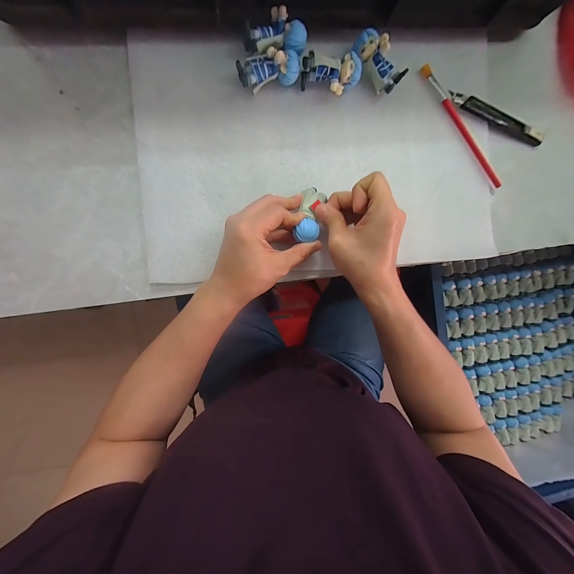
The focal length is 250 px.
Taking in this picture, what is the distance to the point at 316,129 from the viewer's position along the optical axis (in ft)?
0.933

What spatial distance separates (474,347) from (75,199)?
0.707m

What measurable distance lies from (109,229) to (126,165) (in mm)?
68

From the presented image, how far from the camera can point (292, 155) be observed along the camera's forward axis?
28.2cm

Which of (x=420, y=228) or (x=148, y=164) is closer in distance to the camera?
(x=148, y=164)

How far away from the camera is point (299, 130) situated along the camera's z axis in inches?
11.10

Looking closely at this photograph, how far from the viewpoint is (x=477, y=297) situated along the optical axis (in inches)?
21.02

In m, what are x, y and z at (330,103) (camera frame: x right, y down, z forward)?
(0.049, -0.204, 0.283)

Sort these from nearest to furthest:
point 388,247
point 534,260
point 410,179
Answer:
point 388,247
point 410,179
point 534,260

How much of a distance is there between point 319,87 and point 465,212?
0.228 metres

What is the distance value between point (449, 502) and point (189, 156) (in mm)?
371

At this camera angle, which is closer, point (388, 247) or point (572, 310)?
point (388, 247)

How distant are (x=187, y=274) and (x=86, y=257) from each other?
0.102 metres

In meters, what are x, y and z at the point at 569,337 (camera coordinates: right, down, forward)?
(0.637, 0.114, 0.572)

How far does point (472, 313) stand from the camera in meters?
0.539

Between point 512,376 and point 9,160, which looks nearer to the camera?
point 9,160

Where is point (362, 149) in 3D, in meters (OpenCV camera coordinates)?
(0.087, -0.159, 0.294)

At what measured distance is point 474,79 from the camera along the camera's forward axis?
297mm

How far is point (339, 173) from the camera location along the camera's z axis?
288 millimetres

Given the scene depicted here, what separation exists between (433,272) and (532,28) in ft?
1.092

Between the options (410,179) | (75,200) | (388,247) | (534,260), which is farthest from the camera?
(534,260)

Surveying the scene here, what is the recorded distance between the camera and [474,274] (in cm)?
53.5

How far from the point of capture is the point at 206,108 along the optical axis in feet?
0.886
